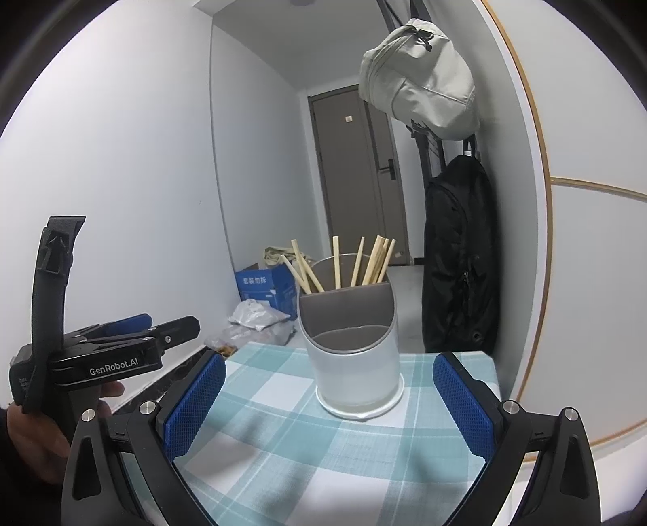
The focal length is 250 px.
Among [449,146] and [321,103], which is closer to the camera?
[449,146]

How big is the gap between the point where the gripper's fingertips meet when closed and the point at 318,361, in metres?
0.130

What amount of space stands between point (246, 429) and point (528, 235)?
445 mm

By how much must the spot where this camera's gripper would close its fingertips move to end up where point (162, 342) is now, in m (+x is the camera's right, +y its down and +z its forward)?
(-0.118, 0.006, 0.011)

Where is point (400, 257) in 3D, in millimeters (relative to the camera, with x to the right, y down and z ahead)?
(705, -236, 2499)

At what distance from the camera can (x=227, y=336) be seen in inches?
47.46

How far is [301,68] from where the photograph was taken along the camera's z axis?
212.7 cm

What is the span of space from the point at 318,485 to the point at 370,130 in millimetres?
2652

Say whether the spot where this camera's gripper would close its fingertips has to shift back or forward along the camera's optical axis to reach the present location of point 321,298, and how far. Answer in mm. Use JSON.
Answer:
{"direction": "forward", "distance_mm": 158}

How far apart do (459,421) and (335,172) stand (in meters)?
2.659

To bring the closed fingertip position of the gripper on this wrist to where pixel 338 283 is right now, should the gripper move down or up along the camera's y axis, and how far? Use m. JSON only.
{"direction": "up", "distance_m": 0.033}

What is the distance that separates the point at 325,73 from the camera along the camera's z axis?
6.809ft

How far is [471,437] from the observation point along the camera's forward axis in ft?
0.218

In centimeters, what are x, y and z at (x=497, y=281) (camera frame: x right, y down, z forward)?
(32.2, 0.1, 40.6)

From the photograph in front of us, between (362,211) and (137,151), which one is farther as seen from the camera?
(362,211)

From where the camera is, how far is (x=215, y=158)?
1.273 meters

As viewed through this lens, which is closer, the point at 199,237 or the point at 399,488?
the point at 399,488

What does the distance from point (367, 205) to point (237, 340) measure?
1.884 m

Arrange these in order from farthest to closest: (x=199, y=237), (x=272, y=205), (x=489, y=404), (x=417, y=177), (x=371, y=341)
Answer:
1. (x=417, y=177)
2. (x=272, y=205)
3. (x=199, y=237)
4. (x=371, y=341)
5. (x=489, y=404)

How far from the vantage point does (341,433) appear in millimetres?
243

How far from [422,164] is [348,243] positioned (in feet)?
5.978

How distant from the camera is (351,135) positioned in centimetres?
225.7

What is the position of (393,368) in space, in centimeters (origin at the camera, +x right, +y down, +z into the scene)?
(6.8, 9.7, 25.9)

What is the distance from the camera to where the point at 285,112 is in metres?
1.992

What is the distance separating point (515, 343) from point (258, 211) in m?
1.712

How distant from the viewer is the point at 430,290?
1.520 ft

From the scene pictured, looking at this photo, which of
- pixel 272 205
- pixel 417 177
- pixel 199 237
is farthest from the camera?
pixel 417 177
